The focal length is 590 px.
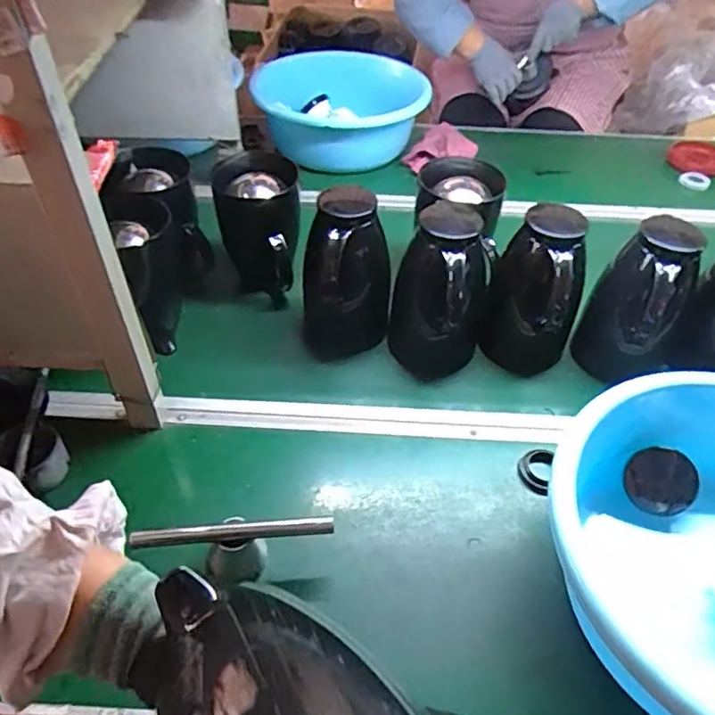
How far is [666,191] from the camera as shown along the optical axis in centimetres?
123.6

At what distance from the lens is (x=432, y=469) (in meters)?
0.71

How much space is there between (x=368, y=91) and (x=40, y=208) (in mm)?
742

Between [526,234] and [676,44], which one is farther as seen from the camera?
[676,44]

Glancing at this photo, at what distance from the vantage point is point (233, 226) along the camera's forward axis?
2.698 ft

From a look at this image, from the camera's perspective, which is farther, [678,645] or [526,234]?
[526,234]

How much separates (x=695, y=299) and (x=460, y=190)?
1.124ft

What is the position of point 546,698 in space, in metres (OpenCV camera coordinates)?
(0.174, 0.315, 0.546)

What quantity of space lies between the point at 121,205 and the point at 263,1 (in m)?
1.20

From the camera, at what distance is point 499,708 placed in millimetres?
542

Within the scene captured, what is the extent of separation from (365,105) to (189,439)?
75.3 centimetres

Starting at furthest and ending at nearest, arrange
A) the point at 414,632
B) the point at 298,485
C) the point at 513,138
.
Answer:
the point at 513,138 > the point at 298,485 > the point at 414,632

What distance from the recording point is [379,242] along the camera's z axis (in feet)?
2.71

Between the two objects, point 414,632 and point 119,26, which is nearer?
point 414,632

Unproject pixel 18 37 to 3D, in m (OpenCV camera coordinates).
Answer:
(-0.247, -0.233, 0.431)

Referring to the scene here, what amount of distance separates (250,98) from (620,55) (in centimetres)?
86.1

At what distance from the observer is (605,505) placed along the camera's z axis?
67.3 cm

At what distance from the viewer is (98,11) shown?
2.361ft

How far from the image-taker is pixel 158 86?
853 mm

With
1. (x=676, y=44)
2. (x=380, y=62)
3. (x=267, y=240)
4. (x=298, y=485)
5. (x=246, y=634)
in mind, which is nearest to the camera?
(x=246, y=634)

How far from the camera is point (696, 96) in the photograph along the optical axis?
1.25m

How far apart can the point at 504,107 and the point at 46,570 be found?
1.25m

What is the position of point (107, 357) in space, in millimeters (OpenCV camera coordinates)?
(-302, -1, 713)
